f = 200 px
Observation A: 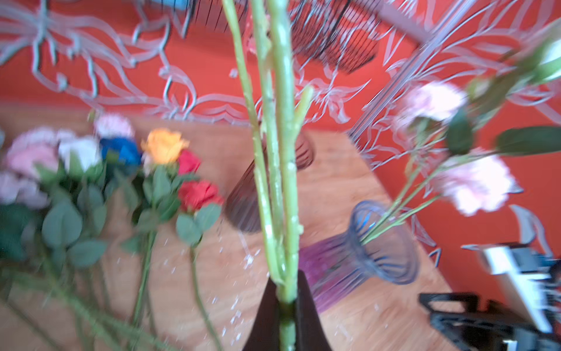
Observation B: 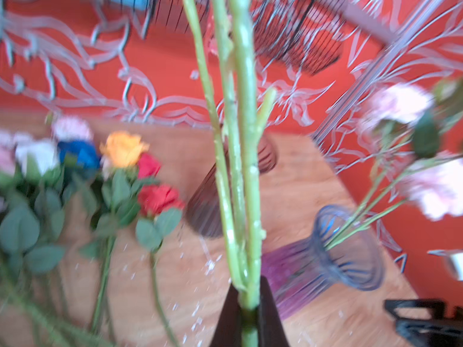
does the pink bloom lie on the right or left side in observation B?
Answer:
right
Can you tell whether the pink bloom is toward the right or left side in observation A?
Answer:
right
